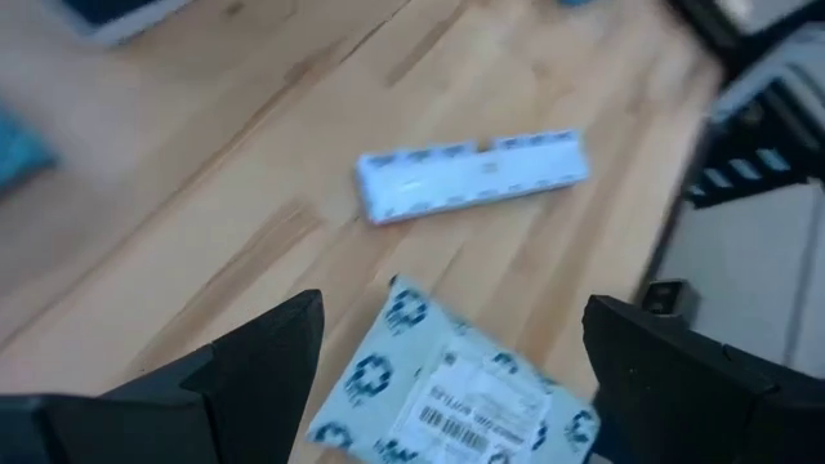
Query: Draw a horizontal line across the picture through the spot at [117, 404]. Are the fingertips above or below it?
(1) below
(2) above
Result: 2
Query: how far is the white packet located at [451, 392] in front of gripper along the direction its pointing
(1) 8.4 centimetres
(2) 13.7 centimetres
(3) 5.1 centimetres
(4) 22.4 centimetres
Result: 2
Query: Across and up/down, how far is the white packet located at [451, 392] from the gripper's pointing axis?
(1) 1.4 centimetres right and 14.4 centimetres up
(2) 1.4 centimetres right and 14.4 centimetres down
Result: 2
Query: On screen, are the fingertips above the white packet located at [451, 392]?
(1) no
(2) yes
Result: 2
